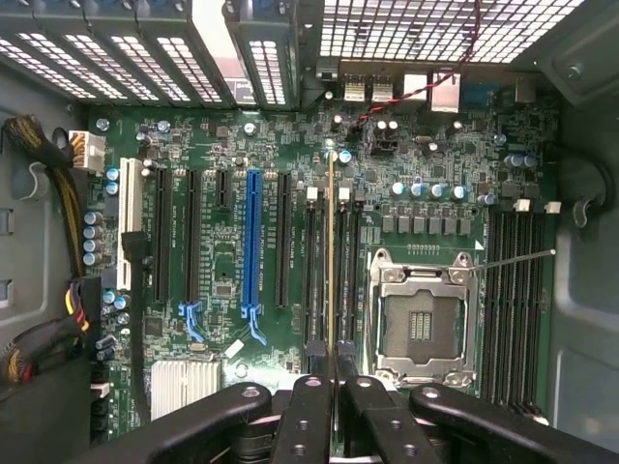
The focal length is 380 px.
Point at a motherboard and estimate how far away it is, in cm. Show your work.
Location: (300, 229)
Edge pixels: (90, 273), (552, 247)
Apparent size = √((552 − 90)² + (273 − 247)²) = 463 px
Physical size ≈ 31.8 cm
Distance = focal length × physical size / apparent size = 380 × 31.8 / 463 = 26.1 cm
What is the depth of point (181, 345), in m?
0.260
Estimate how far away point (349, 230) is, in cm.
25.8
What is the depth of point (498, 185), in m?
0.259
